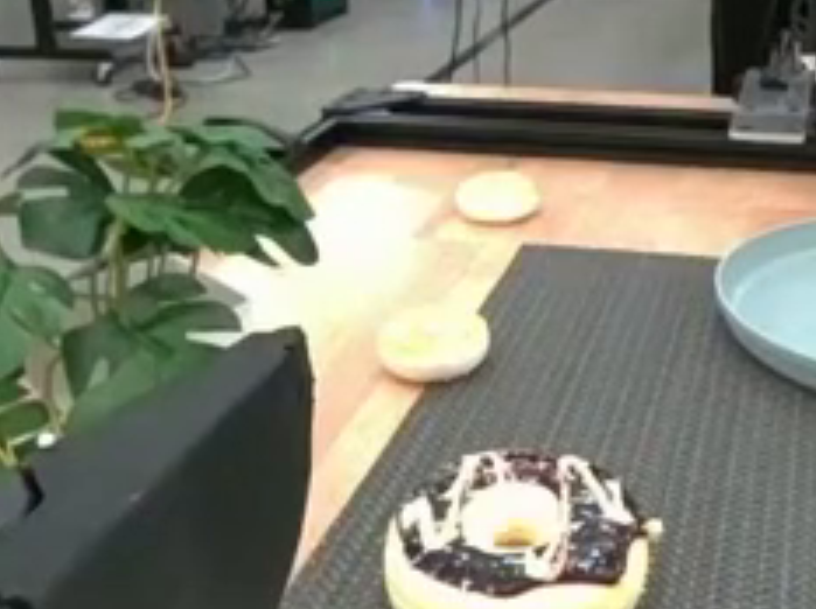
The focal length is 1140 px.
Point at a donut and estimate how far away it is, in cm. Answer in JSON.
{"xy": [523, 537], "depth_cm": 35.4}
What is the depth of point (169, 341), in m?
0.392
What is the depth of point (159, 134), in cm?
41.7
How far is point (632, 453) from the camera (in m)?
0.445
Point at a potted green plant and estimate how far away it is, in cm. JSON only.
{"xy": [1, 348], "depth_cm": 34.8}
